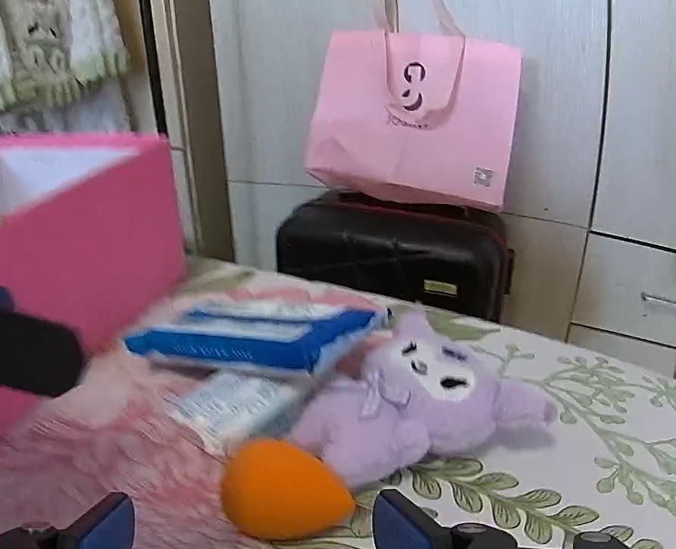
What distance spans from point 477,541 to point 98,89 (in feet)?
4.22

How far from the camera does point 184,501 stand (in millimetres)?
228

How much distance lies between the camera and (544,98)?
2.847 feet

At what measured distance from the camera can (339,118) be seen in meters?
0.87

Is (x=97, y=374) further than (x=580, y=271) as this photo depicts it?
No

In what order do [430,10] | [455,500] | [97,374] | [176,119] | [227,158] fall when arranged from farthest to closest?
[176,119] → [227,158] → [430,10] → [97,374] → [455,500]

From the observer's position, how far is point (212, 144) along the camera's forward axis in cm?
132.6

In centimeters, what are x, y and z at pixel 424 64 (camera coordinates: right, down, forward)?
(14.0, -32.7, 82.8)

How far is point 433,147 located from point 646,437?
2.027ft

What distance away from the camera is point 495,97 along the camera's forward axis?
0.79m

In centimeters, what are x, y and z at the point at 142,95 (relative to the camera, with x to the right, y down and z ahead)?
(-43.8, -43.3, 122.7)

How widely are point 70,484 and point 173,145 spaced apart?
1.14 metres

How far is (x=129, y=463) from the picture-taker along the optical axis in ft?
0.81

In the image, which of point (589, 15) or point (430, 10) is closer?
point (589, 15)

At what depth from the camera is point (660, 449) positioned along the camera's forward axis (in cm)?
26.3

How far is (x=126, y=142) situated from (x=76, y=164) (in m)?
0.06

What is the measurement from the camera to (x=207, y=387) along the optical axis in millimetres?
269
